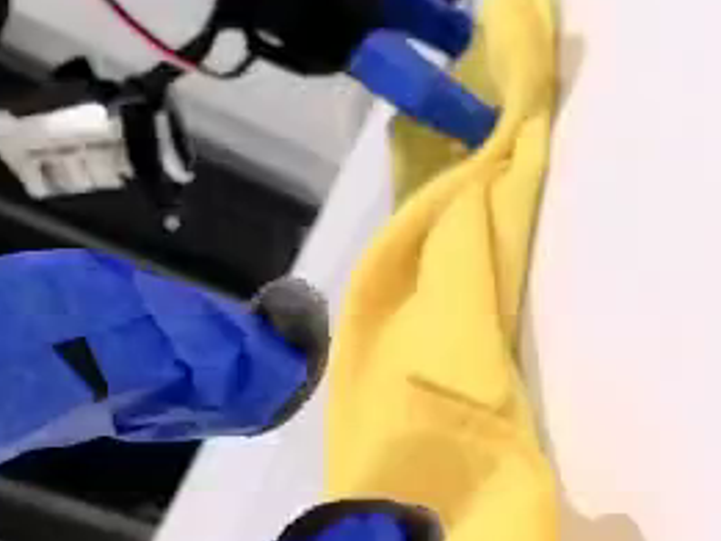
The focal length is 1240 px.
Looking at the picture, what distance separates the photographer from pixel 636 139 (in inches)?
13.90

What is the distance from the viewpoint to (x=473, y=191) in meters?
0.408

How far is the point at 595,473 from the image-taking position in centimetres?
29.0

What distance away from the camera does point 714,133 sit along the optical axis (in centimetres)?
30.8

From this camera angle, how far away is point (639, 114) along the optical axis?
1.178 feet

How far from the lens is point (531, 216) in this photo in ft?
1.320

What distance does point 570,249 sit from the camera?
1.195ft

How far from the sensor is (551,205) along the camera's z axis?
0.395m

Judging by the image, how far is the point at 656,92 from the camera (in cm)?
35.5
